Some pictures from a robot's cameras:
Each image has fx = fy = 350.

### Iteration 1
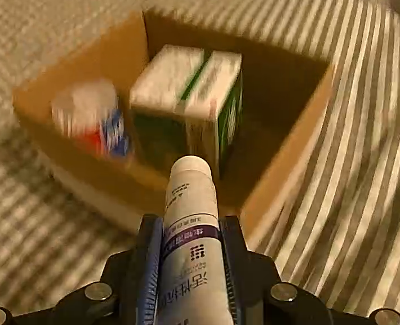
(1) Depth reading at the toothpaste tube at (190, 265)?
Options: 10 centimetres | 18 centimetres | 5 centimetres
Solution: 10 centimetres
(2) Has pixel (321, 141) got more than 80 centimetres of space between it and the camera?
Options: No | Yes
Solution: No
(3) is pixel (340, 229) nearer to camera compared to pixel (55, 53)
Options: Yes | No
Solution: Yes
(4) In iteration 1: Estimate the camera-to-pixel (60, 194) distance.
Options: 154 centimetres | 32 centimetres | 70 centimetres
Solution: 32 centimetres

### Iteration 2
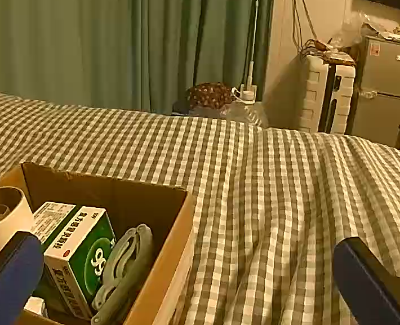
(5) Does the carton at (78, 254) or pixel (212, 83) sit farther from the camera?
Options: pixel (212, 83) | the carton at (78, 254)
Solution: pixel (212, 83)
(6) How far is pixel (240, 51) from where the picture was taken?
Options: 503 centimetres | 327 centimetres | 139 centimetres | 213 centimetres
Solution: 213 centimetres
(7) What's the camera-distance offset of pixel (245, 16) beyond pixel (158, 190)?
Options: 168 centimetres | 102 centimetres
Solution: 168 centimetres
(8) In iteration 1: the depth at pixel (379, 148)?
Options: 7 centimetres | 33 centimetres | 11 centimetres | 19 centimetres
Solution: 33 centimetres
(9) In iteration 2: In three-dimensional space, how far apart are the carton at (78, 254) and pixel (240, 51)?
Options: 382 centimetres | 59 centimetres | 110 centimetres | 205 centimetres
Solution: 205 centimetres
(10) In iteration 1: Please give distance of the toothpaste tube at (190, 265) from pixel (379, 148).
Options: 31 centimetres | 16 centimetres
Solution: 31 centimetres
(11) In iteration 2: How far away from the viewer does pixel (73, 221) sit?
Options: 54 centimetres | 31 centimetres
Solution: 31 centimetres
